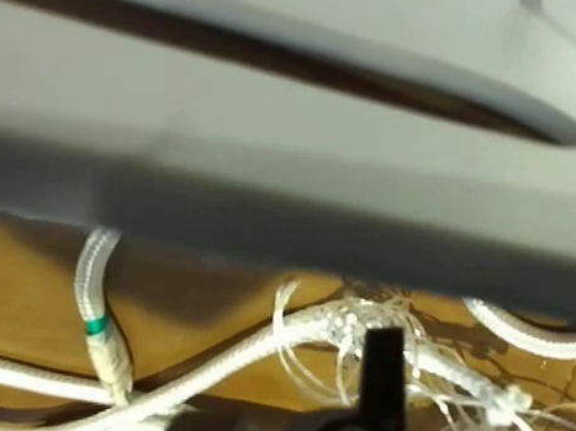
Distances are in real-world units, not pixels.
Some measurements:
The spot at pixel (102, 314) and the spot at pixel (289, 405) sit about 6cm from each other.
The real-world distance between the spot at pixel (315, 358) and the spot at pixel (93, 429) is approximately 7cm.
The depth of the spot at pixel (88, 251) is 25cm.
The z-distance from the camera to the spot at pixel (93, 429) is 27cm.
